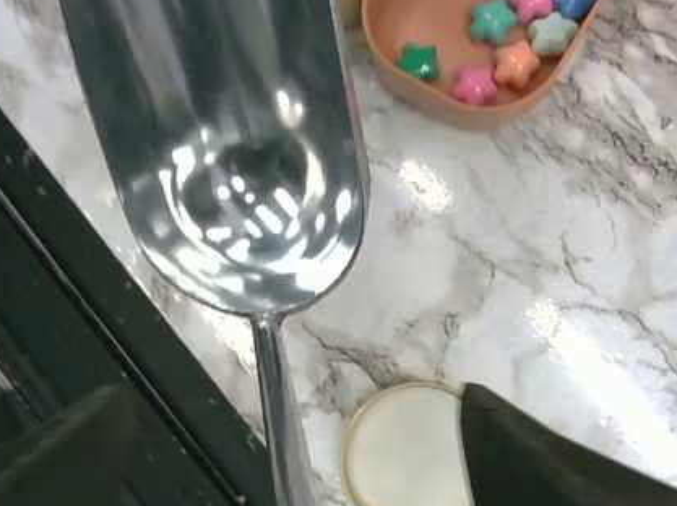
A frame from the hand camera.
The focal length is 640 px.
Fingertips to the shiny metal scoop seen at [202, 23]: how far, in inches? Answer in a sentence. The Euclidean distance from the gripper fingertips to the shiny metal scoop seen at [202, 23] is 3.3 in.
